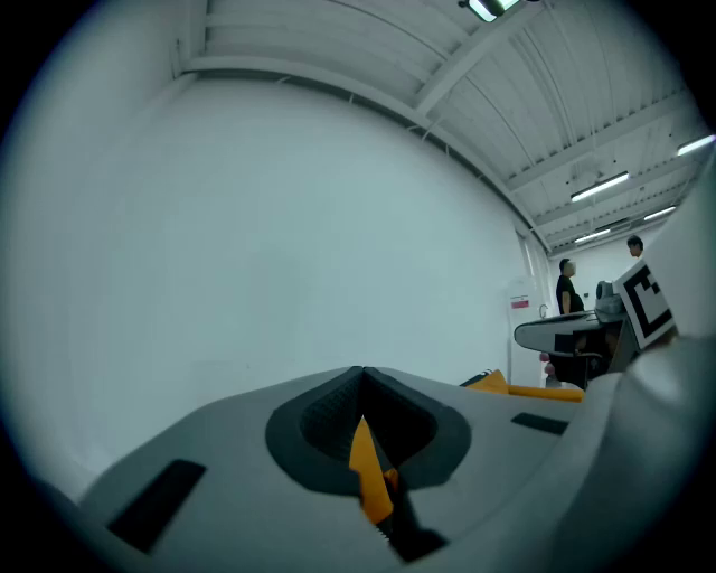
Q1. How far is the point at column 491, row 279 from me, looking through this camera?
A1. 48.3 in

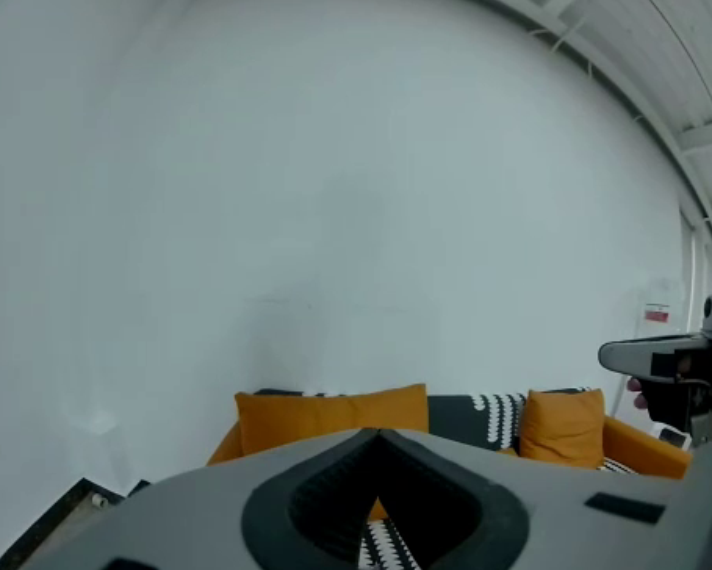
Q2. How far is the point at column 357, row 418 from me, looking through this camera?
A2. 21.7 in

